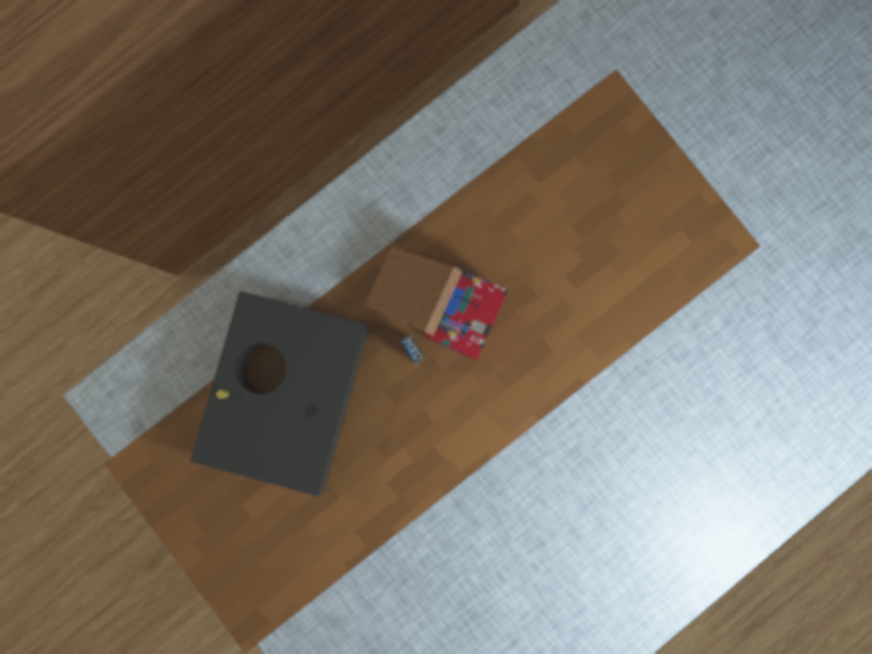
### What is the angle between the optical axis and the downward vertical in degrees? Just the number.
3

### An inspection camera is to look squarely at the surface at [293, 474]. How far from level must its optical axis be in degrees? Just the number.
90

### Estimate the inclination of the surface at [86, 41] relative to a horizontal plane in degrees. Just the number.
90

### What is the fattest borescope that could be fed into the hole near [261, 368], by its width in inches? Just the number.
2

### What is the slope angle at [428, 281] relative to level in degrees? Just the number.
39

